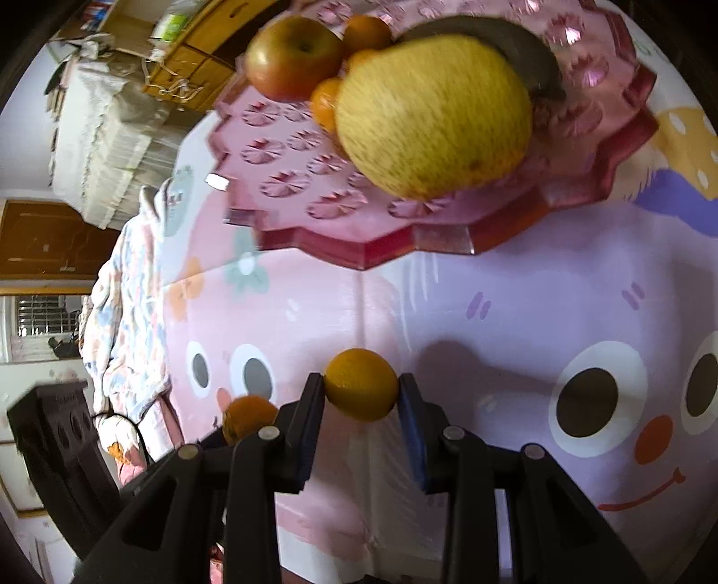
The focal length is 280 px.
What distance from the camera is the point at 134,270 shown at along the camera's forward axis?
2.516ft

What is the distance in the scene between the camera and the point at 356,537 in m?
0.176

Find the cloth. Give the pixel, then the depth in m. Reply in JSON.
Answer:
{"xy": [516, 315], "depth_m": 0.125}

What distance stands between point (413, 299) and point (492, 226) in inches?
3.41

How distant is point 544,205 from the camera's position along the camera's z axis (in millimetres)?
61

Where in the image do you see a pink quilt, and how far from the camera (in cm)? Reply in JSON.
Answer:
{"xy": [126, 292], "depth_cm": 86.6}

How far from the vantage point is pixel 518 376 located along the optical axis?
0.406 feet

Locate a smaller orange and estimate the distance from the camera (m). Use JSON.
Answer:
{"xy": [361, 384], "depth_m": 0.110}

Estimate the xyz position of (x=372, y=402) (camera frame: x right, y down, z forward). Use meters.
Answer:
(0.005, 0.039, 0.110)

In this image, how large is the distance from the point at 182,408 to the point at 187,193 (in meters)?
0.301

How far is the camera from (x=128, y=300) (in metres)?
0.845

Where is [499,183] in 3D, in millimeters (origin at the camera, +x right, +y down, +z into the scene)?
(47, -42, 77)

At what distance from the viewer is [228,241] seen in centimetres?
23.9

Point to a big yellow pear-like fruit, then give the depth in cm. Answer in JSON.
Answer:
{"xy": [433, 117], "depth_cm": 5.7}

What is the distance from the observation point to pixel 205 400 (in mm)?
275

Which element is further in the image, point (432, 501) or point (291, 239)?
point (432, 501)

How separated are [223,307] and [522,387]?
25.4cm

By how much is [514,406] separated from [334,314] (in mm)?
124

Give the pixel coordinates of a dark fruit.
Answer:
(525, 50)

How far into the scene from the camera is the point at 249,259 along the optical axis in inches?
8.75

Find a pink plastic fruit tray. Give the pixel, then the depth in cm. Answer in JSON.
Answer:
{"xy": [287, 171], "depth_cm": 14.6}

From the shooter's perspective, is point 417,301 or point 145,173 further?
point 145,173

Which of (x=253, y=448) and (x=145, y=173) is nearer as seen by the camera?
(x=253, y=448)
